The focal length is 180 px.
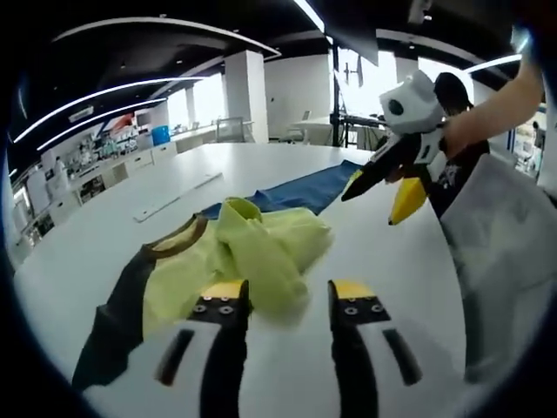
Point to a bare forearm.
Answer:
(487, 113)

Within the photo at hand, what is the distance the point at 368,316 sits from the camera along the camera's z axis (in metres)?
0.067

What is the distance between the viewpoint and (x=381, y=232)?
257 mm

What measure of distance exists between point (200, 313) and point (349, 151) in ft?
2.472

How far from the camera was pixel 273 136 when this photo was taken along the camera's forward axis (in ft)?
17.374

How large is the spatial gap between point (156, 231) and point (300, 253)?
275 millimetres

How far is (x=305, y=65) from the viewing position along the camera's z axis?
4.017m

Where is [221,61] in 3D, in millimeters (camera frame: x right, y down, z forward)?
(-1906, -4212, 3941)

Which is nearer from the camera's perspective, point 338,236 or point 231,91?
point 338,236

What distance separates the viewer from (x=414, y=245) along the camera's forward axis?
0.223m

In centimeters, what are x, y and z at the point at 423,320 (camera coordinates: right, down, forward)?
(14.3, 12.1, 12.2)

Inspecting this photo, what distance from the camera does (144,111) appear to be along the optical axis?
4.956m

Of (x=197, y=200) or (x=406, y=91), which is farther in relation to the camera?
(x=197, y=200)

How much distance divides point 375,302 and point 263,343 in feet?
0.372

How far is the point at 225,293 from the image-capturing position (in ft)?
0.294

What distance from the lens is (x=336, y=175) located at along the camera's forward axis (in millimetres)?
464

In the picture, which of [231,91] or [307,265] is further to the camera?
[231,91]

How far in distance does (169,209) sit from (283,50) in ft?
18.259
